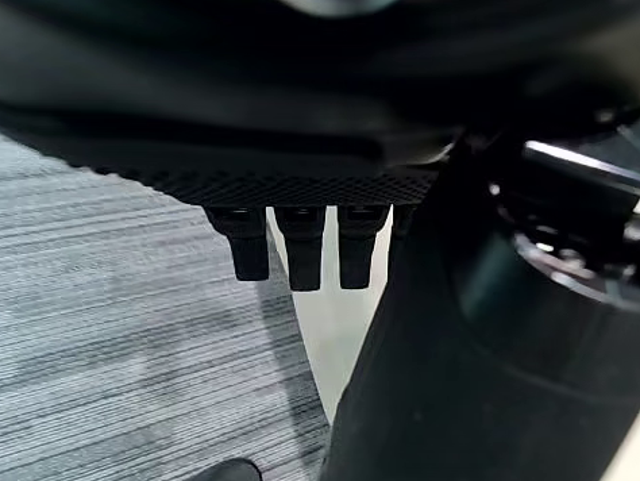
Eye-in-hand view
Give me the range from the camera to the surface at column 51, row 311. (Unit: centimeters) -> 58.4 cm
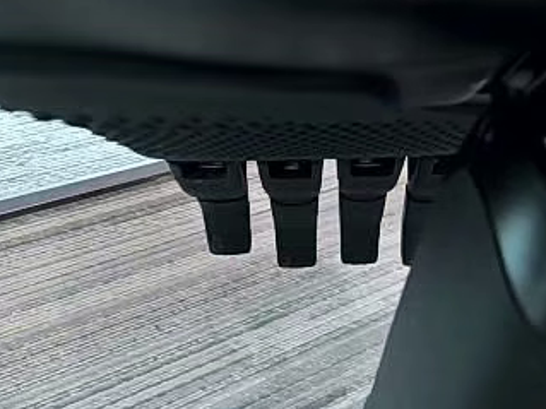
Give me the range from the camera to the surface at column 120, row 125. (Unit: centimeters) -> 7.8 cm
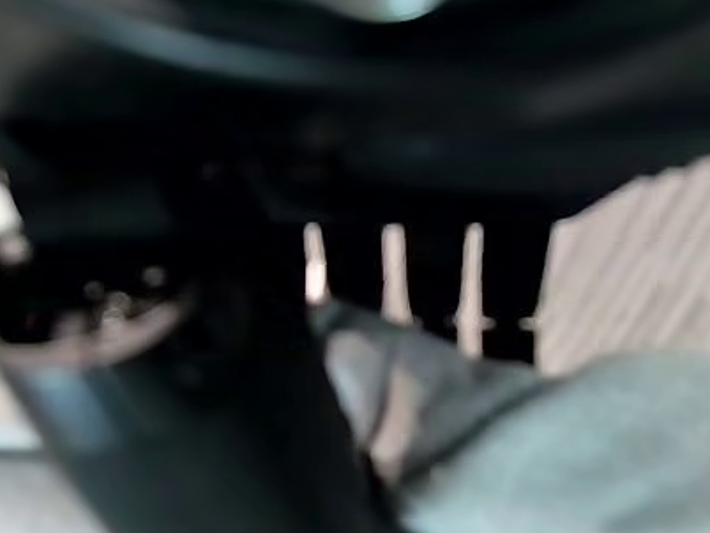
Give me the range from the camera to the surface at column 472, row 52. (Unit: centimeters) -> 5.1 cm
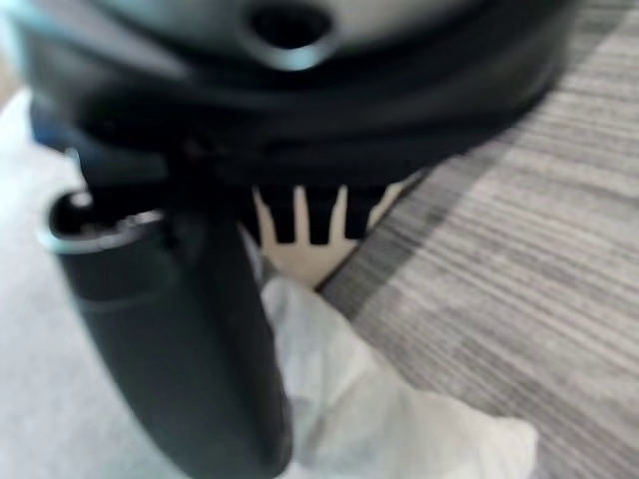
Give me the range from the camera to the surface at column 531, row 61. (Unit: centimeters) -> 4.7 cm
